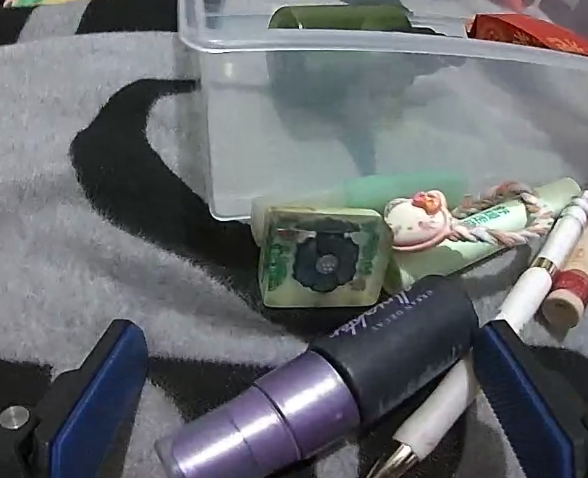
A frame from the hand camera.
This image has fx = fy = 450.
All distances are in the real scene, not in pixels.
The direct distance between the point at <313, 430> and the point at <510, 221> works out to 4 inches.
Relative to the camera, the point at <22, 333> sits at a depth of 4 inches.
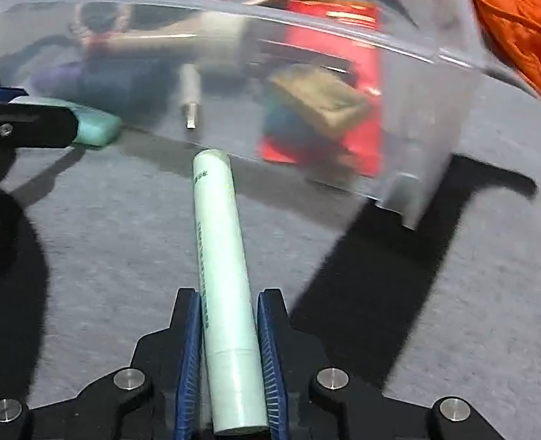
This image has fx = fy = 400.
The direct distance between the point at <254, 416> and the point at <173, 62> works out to 5 inches.
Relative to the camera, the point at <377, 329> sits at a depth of 5 inches.
